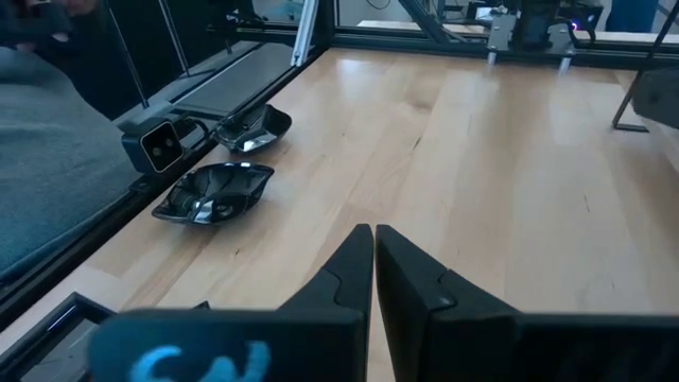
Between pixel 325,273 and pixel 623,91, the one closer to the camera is pixel 325,273.
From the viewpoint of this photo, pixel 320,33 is 65.8 cm away.
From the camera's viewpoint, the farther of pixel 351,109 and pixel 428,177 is pixel 351,109.
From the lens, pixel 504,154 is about 38.4 cm away.
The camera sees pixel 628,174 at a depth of 34.4 cm.
